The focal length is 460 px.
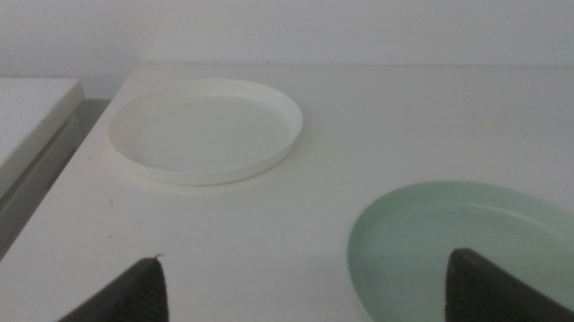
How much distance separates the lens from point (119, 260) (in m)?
0.323

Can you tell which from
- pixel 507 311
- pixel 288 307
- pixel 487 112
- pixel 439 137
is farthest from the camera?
pixel 487 112

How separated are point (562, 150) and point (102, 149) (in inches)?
17.35

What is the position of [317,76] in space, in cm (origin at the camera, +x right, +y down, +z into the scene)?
(4.0, -11.0, 59.6)

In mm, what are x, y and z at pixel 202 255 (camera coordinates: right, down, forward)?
(-60, 68, 327)

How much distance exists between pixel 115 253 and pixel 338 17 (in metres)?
0.409

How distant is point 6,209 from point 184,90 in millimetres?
213

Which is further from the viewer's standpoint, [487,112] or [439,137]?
[487,112]

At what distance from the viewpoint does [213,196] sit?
38.3 cm

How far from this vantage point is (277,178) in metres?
0.405

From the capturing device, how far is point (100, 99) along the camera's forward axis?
25.75 inches

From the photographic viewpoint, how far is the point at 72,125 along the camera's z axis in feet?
1.832

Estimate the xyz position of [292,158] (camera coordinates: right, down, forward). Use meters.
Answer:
(0.005, -0.002, 0.434)

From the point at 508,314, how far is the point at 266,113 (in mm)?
430

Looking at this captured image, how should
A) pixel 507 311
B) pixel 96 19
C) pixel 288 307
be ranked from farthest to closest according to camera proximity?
pixel 96 19
pixel 288 307
pixel 507 311

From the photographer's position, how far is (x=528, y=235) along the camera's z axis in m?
0.345

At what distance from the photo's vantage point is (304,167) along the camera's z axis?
42.1 centimetres

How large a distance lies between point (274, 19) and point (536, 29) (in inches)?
13.40

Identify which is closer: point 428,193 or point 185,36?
point 428,193

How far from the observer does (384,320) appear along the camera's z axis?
0.915ft

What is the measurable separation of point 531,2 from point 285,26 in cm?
31.0

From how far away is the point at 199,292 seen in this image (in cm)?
29.9

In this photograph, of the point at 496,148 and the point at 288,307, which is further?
the point at 496,148
